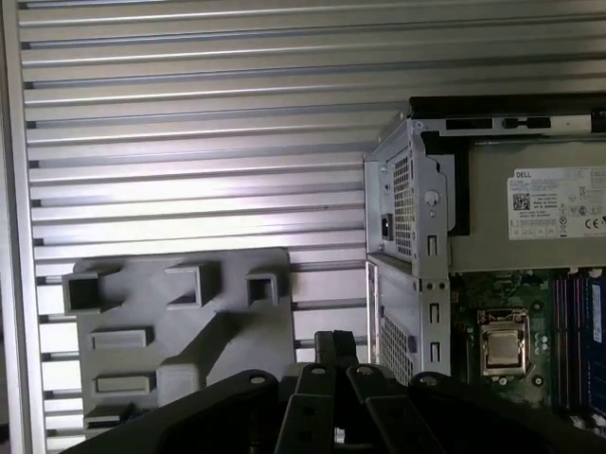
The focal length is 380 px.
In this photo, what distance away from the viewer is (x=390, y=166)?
0.32 meters

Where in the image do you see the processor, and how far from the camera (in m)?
[504, 343], 0.365 m

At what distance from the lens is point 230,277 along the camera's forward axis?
0.38m

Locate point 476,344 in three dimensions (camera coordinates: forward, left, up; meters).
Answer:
(0.366, -0.170, -0.112)

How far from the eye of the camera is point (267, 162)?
1.238 ft

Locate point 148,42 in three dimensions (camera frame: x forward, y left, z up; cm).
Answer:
(37.4, 15.7, 19.1)

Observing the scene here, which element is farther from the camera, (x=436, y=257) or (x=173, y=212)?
(x=173, y=212)

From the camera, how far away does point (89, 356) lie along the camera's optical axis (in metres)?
0.37

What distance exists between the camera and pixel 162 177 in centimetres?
37.8

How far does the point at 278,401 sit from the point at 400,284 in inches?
6.13

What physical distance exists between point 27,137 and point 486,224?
1.412 feet

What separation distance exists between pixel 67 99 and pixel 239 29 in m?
0.19

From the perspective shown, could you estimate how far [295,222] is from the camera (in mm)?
379

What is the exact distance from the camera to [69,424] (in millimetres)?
384

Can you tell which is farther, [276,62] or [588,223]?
[276,62]

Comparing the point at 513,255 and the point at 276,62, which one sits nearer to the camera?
the point at 513,255

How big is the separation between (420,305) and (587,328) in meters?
0.26

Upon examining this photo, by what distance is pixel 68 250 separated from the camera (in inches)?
14.98
